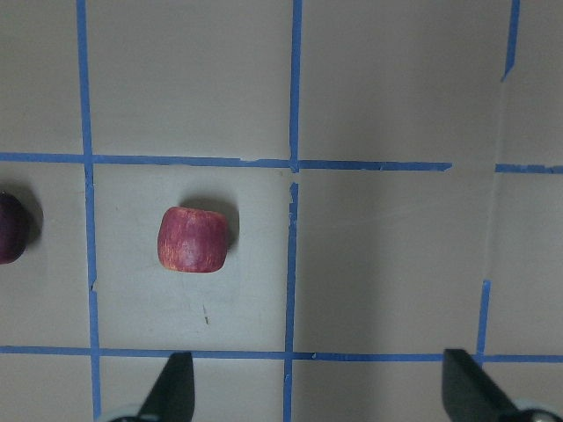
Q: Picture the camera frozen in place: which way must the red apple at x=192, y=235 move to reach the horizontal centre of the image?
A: Right
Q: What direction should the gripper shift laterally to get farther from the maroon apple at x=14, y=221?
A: Right
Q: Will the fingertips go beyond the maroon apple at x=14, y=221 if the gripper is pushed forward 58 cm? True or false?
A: True
